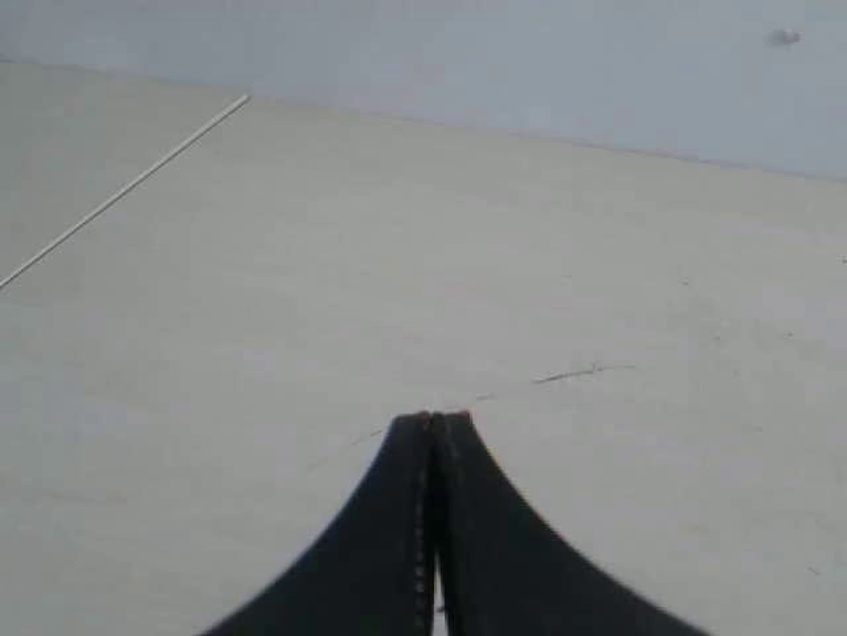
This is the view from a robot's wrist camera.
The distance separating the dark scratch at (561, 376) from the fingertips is 27.7 centimeters.
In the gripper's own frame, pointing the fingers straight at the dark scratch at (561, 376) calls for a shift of 8.1 centimeters right and 11.1 centimeters down.
